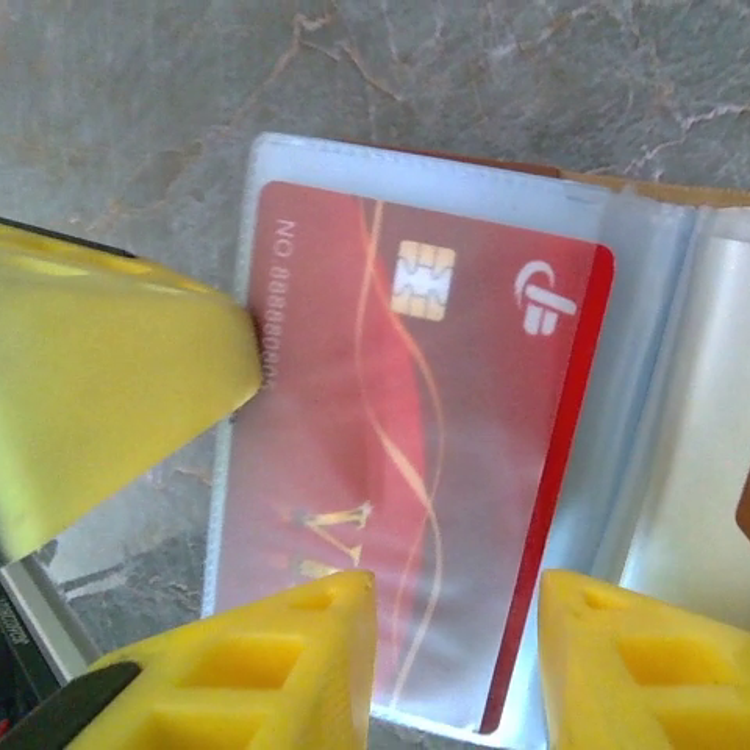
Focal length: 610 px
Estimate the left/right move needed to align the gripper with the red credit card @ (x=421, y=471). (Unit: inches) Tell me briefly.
My estimate is 0.2 inches to the left.
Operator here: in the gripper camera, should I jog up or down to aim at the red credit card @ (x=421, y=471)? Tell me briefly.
Shift up.
